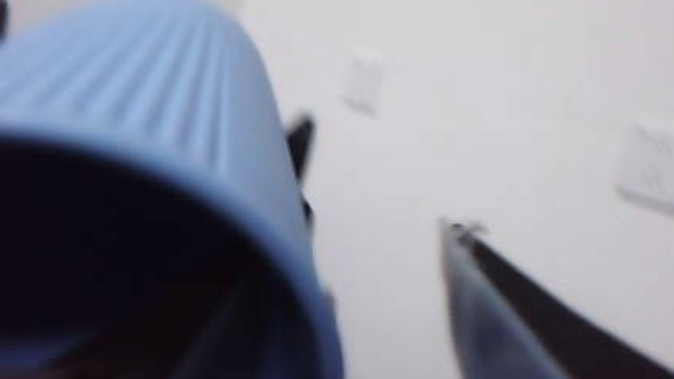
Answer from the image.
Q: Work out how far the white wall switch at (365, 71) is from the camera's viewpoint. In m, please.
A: 1.227
